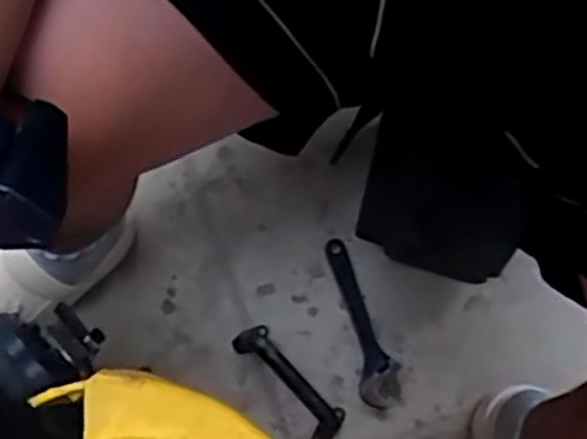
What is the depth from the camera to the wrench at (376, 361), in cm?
91.4
